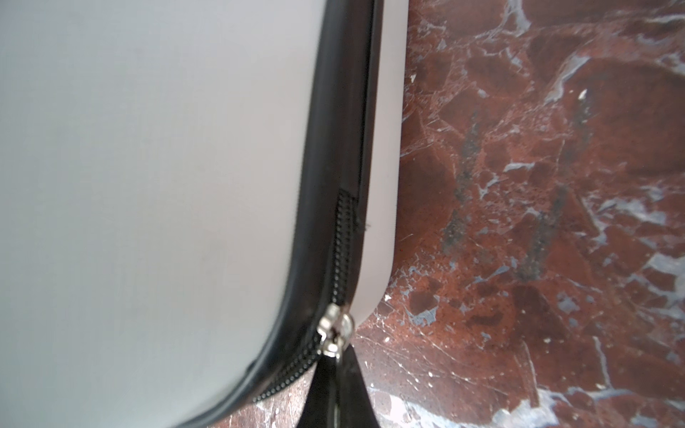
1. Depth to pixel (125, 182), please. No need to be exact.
About 46 mm from the camera.
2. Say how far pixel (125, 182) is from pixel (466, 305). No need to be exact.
Around 164 mm, point to point.
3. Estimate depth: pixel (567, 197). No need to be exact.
Around 133 mm.
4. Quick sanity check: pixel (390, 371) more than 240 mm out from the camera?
No
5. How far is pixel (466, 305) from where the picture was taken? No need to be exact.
Pixel (466, 305) sits about 144 mm away.
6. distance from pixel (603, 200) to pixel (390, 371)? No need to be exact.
I get 149 mm.
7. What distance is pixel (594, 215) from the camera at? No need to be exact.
About 126 mm.
